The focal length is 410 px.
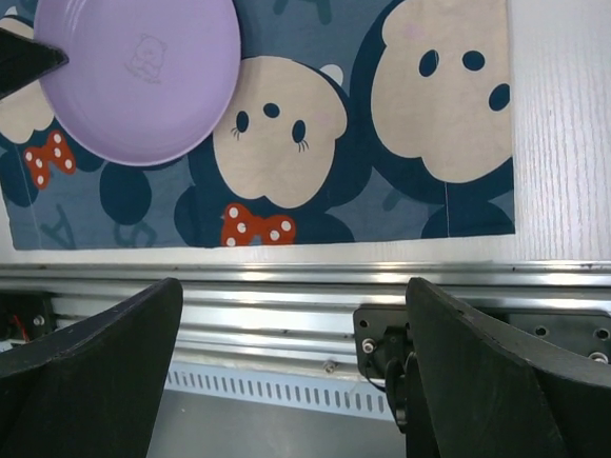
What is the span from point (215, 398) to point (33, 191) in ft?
1.091

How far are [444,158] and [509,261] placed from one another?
0.096m

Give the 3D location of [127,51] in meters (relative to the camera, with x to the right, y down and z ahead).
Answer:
(-0.173, -0.173, 0.395)

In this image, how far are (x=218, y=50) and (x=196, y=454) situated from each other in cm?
46.2

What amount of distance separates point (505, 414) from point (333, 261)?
297 mm

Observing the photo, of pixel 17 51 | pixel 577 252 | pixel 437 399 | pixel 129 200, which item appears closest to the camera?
pixel 437 399

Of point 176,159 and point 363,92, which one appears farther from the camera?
point 176,159

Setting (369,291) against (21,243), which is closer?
(369,291)

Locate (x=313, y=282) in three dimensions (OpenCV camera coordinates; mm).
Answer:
(7, 51, 391)

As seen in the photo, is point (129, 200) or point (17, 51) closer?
point (17, 51)

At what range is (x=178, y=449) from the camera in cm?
51.5

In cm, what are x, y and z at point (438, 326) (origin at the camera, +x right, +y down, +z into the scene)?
(3.7, 2.7, 11.6)

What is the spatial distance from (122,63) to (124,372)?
38.5cm

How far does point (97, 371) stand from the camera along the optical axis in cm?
8.6

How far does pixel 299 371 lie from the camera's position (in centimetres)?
41.7

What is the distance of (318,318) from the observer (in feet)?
1.305

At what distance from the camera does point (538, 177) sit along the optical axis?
29.8 cm

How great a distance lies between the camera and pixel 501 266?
32.5 cm

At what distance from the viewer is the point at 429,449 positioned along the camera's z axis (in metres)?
0.218

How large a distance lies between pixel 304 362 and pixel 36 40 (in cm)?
41.4

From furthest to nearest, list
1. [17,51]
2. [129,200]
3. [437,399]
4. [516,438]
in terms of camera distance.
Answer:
[129,200] → [17,51] → [437,399] → [516,438]

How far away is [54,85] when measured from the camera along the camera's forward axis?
0.404 m

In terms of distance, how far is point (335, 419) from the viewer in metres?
0.417
